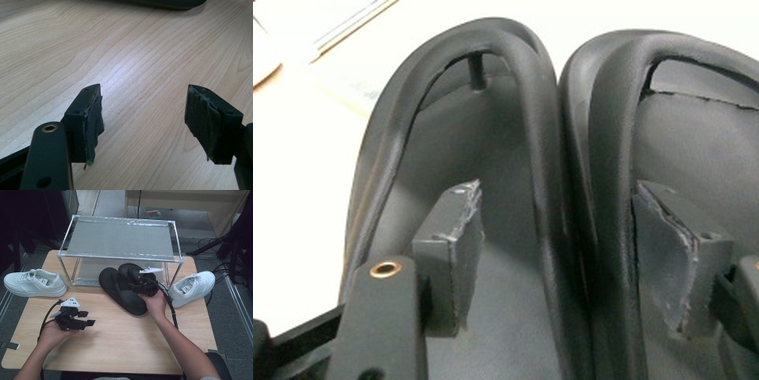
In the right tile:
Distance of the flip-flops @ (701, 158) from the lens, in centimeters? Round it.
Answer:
17 centimeters.
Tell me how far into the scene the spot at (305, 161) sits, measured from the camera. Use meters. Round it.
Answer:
0.24 meters.
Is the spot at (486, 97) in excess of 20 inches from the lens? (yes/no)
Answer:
No.
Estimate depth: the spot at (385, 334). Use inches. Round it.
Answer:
2 inches.
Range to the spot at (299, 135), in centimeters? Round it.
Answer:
26 centimeters.
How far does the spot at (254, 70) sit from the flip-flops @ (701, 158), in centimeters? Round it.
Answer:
34 centimeters.
